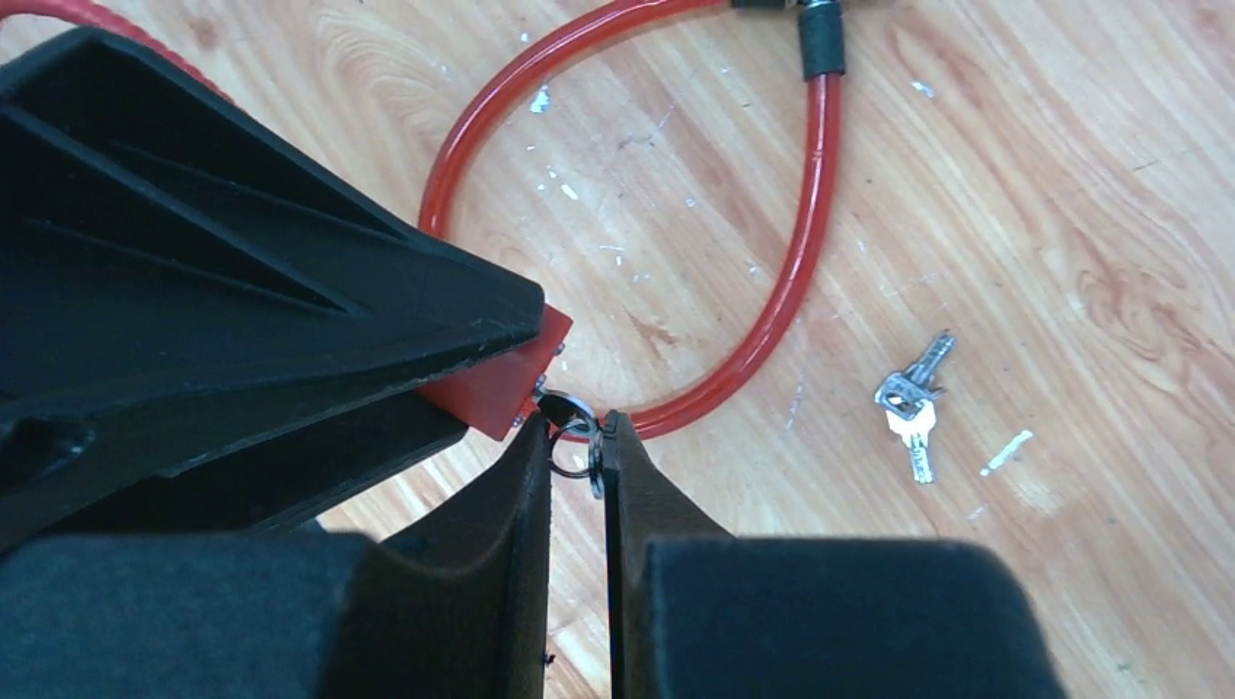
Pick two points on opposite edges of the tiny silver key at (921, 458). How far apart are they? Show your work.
Physical size ~ 3.1 cm
Edge pixels: (911, 418), (928, 483)
Size in pixels = sqrt((928 - 911)**2 + (483 - 418)**2) = 67 px
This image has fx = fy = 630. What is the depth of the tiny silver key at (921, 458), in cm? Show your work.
Depth = focal length * physical size / size in pixels = 630 * 3.1 / 67 = 29.1 cm
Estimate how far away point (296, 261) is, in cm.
10.0
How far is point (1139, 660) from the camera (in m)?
0.269
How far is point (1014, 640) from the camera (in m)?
0.031
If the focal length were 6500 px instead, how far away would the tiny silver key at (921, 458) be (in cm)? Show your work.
Depth = focal length * physical size / size in pixels = 6500 * 3.1 / 67 = 300.7 cm
